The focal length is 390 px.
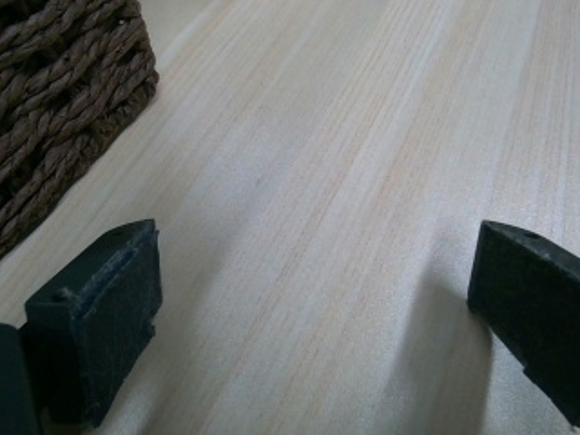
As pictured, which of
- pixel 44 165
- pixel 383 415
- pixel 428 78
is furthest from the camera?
pixel 428 78

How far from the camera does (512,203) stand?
118mm

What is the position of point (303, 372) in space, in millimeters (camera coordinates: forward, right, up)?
(94, 3, -37)

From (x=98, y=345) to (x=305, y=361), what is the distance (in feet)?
0.16

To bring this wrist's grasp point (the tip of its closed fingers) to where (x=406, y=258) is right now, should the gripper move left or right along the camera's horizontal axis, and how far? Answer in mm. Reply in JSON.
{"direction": "right", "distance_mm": 25}

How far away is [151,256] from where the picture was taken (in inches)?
3.28

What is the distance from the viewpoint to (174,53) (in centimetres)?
14.5

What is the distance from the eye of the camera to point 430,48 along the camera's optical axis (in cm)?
15.1

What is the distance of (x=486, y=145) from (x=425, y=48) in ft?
0.16

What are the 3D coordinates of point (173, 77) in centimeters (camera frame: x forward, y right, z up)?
(13.9, -4.2, 5.0)

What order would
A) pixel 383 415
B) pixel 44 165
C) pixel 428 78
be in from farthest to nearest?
pixel 428 78 → pixel 44 165 → pixel 383 415

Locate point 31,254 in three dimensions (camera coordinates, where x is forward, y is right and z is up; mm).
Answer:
(105, -70, -10)

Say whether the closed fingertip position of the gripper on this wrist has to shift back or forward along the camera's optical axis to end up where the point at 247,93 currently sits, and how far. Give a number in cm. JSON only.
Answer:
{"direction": "forward", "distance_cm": 2.3}

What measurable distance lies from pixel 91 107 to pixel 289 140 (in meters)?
0.06

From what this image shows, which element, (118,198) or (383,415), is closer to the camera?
(383,415)

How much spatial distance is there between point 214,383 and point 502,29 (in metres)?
0.17

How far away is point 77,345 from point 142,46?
0.10 meters

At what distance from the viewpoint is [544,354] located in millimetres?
71

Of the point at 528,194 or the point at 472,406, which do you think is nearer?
the point at 472,406

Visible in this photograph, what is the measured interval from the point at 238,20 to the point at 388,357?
0.443 ft

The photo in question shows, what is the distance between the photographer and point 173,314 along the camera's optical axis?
0.325 ft

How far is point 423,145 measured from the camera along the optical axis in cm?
12.8

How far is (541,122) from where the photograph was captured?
0.13 metres

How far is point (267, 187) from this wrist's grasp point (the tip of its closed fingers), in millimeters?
22

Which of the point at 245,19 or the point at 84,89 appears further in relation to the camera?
the point at 245,19

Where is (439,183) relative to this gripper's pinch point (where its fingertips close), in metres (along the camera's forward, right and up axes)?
(0.007, 0.039, 0.018)

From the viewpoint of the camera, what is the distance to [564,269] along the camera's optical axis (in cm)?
6.7
